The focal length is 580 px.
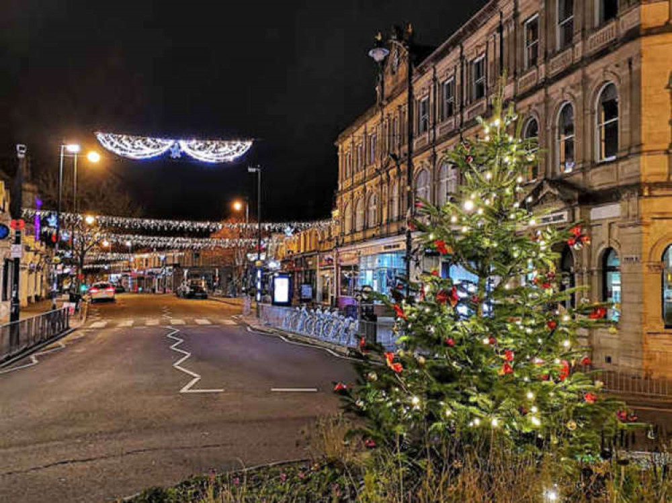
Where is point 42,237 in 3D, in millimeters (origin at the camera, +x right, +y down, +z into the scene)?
(-23539, -1132, 46812)

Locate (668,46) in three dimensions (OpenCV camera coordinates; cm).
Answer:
(850, -525, 1489)

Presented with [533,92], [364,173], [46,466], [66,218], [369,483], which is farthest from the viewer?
[66,218]

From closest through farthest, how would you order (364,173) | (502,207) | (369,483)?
(369,483), (502,207), (364,173)

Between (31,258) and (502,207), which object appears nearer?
(502,207)

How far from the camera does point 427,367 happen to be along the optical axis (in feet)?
17.3

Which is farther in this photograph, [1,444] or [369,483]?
[1,444]

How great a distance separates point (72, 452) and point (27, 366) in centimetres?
958

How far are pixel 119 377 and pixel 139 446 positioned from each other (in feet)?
21.0

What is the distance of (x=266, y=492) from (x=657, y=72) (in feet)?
48.8

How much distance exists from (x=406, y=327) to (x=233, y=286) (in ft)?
213

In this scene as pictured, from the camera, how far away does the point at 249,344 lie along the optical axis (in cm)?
2130

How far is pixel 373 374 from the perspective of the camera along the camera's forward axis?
5.42m

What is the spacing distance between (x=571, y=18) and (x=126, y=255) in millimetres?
69258

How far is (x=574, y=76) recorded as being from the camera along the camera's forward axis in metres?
17.8

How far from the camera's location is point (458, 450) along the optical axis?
532 cm

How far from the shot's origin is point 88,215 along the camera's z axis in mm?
39156

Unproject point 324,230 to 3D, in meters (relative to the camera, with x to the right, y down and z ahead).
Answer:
(-0.92, -1.74, 48.59)

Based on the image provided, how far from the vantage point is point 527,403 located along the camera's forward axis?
16.4 feet

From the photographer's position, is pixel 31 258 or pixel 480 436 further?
pixel 31 258

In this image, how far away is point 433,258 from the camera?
27.9 m

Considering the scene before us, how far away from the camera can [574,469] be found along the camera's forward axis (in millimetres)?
4844

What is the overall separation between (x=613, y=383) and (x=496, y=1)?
15.2 metres
